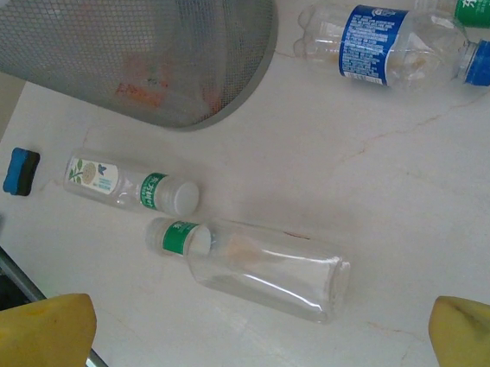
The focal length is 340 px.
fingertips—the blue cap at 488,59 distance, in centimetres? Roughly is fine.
25 centimetres.
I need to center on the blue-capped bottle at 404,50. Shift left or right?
Right.
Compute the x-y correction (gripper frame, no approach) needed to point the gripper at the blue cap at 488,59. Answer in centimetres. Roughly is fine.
Right by 16 centimetres, then up by 5 centimetres.
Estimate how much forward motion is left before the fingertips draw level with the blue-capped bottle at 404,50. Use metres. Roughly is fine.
0.20 metres.
